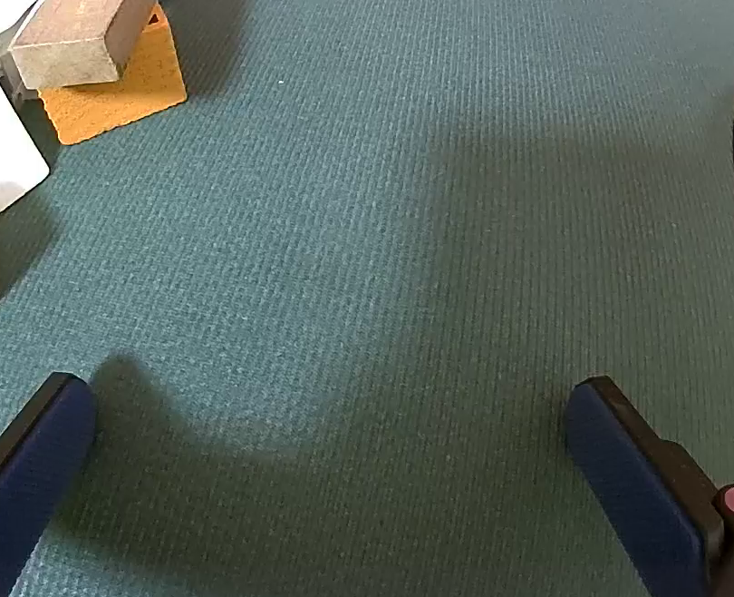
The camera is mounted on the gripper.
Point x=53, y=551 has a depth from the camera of 9.4 centimetres.
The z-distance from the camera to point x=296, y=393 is 11.6 centimetres.
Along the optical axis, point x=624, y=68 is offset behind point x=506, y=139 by 2.4 centimetres.
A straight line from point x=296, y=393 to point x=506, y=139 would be 9.5 centimetres long.
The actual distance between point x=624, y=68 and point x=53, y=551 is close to 22.8 centimetres.
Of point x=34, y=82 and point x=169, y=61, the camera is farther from point x=169, y=61.
